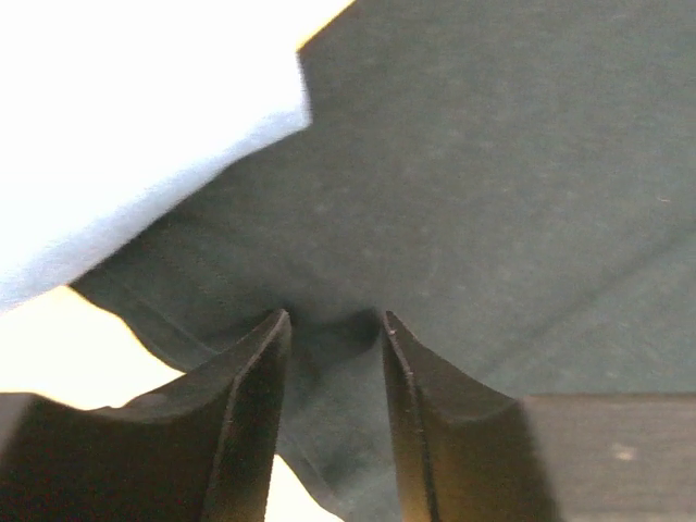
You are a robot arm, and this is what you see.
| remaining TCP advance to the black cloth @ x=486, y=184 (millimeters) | 33 |
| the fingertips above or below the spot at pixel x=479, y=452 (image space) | above |
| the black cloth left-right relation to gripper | right |
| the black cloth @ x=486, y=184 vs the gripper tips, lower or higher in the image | higher |
